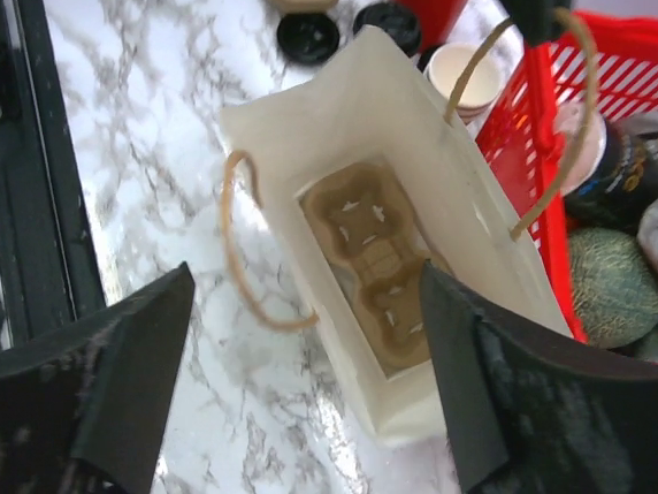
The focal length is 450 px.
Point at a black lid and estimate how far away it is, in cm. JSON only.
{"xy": [391, 16], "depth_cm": 55.6}
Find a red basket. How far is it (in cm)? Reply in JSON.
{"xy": [641, 53], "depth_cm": 43.0}
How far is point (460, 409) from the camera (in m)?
0.11
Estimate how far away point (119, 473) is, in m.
0.10
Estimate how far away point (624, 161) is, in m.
0.41
